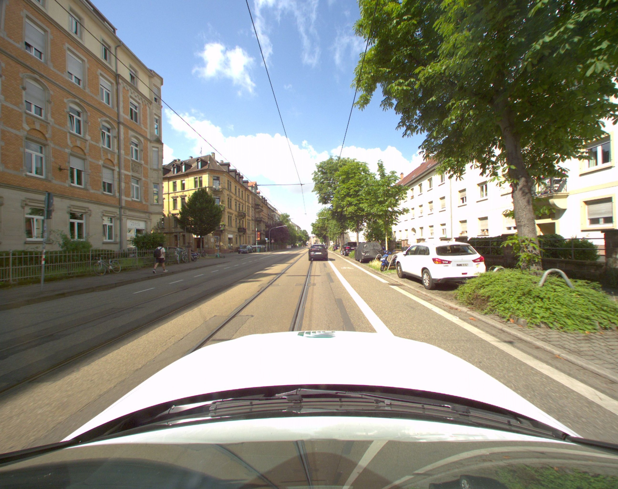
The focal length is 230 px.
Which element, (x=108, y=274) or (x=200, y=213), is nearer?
(x=108, y=274)

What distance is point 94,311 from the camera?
229 inches

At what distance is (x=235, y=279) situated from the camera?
34.4ft

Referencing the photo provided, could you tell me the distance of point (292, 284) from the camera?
8.87 meters

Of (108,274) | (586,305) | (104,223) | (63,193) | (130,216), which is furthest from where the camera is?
(130,216)

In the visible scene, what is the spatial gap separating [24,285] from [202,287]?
6.90 m

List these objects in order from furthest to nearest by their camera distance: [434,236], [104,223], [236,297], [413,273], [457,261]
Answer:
[434,236] > [104,223] > [413,273] > [457,261] > [236,297]

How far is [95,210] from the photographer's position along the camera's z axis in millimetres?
18365

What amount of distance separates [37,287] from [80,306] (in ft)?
15.7

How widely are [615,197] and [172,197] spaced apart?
184ft

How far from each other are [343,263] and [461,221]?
13710 millimetres

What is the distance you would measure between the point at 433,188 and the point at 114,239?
33.7 m

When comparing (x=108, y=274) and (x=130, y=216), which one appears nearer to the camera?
(x=108, y=274)

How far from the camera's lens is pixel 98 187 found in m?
18.7

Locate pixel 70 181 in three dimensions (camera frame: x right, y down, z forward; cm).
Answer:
(-1738, -431, 1652)

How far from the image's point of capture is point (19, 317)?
5.40m

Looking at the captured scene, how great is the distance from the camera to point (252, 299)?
21.4ft

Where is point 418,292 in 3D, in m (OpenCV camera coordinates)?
(3.48, 1.61, 7.69)

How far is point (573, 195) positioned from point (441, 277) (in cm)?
1247

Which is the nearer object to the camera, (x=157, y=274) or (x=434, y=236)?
(x=157, y=274)

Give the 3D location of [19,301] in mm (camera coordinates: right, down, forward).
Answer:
(-8703, 1711, 6850)

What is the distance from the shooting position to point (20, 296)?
24.2ft

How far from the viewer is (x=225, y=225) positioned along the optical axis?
43.4 meters
